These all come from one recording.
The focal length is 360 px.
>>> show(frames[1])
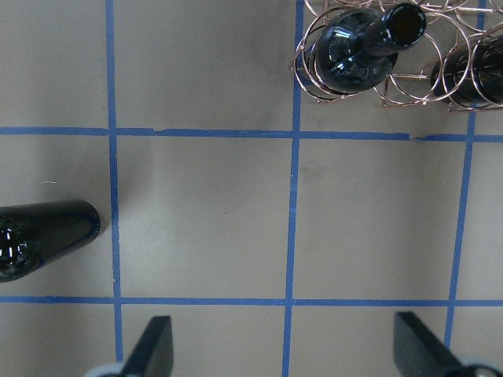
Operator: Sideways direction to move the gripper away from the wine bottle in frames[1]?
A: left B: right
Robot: A
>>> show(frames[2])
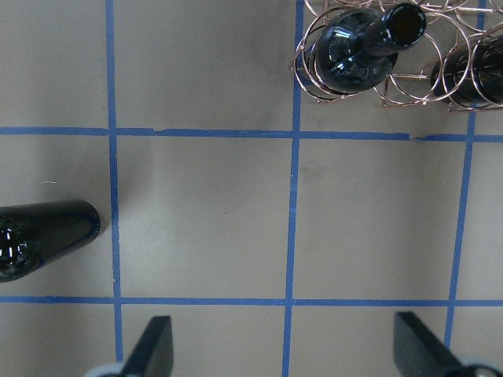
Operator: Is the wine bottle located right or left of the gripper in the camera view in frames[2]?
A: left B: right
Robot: B
